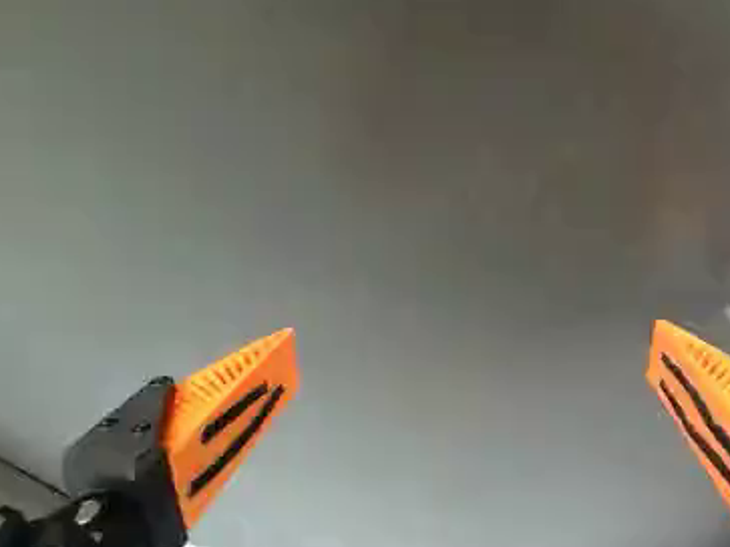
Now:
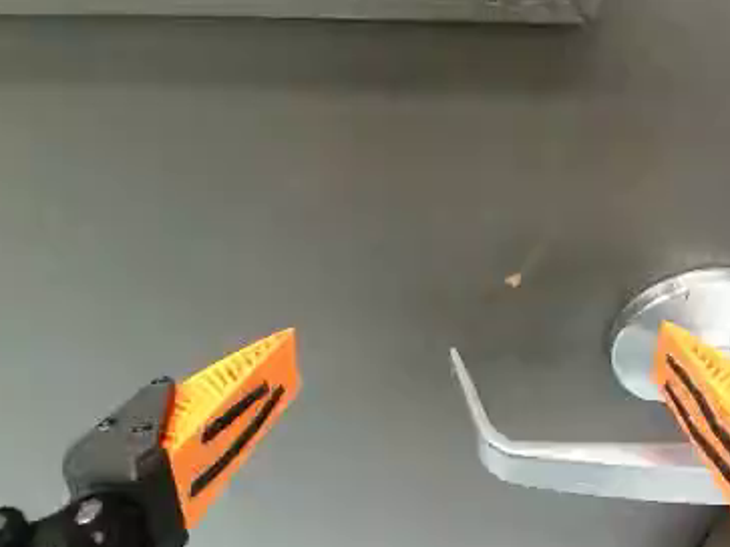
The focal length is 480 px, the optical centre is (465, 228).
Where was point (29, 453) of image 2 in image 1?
[46, 290]
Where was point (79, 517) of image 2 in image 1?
on the gripper
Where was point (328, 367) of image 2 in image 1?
[468, 166]
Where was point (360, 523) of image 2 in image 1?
[458, 410]
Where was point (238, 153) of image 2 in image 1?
out of view
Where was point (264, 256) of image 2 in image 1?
out of view
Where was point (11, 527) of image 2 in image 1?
on the gripper
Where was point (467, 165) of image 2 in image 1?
out of view
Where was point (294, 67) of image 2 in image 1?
out of view
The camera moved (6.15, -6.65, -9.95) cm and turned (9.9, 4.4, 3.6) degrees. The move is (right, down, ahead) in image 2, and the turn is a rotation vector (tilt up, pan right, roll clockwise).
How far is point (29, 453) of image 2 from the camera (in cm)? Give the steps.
In image 1: (46, 290)
Lens distortion: too large to triangulate
Estimated depth ≈ 33.2 cm
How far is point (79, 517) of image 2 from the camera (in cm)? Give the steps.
In image 1: it moves with the camera, so can't triangulate
Estimated depth ≈ 9.6 cm
